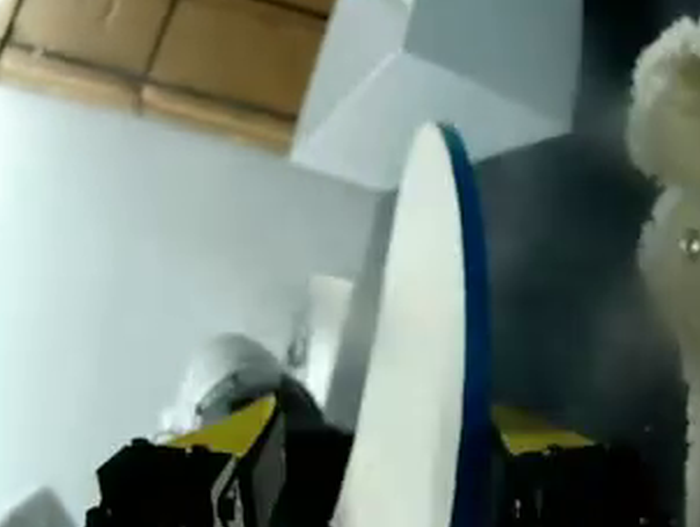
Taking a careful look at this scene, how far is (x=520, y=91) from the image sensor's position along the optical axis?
30.7 cm

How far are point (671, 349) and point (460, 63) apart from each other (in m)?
0.213

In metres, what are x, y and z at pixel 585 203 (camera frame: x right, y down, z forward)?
(0.154, -0.038, 0.295)

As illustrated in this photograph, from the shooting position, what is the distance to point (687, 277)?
121 millimetres

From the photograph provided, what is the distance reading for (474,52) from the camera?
295 millimetres

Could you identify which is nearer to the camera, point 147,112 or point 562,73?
point 562,73

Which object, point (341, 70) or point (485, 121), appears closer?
point (485, 121)

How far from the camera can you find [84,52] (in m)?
1.189

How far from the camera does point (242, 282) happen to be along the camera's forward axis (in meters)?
1.479

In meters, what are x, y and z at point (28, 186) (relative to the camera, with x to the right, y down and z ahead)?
(-1.000, -0.218, 1.278)

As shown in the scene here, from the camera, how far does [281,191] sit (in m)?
1.497

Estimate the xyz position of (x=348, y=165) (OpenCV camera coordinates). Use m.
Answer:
(-0.002, -0.114, 0.569)

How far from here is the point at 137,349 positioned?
4.547 feet

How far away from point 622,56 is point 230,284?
1.328 m

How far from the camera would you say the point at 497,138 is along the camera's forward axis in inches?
14.82

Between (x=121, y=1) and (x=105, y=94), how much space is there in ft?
0.959

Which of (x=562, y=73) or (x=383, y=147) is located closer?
(x=562, y=73)

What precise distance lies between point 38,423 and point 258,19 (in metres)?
1.434

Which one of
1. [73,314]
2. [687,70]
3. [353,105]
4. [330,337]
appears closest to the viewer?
[687,70]

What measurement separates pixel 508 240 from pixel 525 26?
6.46 inches

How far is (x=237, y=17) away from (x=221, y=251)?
2.311 ft

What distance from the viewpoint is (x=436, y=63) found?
286mm

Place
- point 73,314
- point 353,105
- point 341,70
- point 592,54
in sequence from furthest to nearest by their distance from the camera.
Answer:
point 73,314
point 341,70
point 353,105
point 592,54
